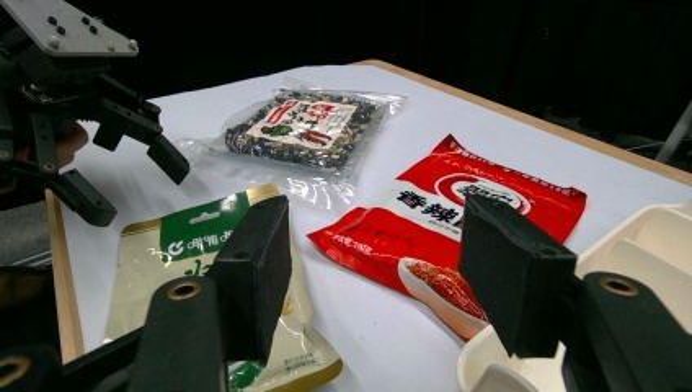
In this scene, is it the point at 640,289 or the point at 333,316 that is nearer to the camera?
the point at 640,289

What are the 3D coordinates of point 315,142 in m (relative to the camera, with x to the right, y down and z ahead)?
(-0.033, -0.058, 0.391)

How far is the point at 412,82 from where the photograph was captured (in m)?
0.587

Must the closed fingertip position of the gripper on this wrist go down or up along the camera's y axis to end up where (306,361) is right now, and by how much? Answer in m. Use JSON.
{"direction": "down", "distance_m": 0.084}

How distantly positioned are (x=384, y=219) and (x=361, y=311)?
7.8cm

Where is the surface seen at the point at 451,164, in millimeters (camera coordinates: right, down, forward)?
(113, -34, 379)

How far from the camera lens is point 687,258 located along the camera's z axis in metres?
0.216

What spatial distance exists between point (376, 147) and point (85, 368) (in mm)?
369

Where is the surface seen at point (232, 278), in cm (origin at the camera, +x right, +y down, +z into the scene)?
(-2.2, 1.6, 6.9)

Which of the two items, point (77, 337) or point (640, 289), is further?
point (77, 337)

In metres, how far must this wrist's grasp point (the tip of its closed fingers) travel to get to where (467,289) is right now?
0.139

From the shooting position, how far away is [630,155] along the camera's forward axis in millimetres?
436

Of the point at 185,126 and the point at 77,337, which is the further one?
the point at 185,126

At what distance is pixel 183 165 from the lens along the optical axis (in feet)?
0.991

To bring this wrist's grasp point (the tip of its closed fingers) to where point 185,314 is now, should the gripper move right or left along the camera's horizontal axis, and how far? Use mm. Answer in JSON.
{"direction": "left", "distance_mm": 35}

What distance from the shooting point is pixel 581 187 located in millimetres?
352

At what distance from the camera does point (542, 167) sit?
38.1 cm

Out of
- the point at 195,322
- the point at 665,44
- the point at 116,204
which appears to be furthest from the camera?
the point at 665,44

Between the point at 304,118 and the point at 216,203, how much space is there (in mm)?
179

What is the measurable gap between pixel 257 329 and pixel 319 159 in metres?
0.302

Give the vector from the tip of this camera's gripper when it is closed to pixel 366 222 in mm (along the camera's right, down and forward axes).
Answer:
(8, 15, 171)

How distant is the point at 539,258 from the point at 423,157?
33.3cm

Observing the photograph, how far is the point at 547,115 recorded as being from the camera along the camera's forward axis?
2.026 meters

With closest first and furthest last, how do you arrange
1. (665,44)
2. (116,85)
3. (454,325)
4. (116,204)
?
(454,325)
(116,85)
(116,204)
(665,44)

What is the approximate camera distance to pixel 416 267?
23.7cm

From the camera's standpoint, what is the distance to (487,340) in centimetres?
16.4

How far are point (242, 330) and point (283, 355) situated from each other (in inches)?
5.59
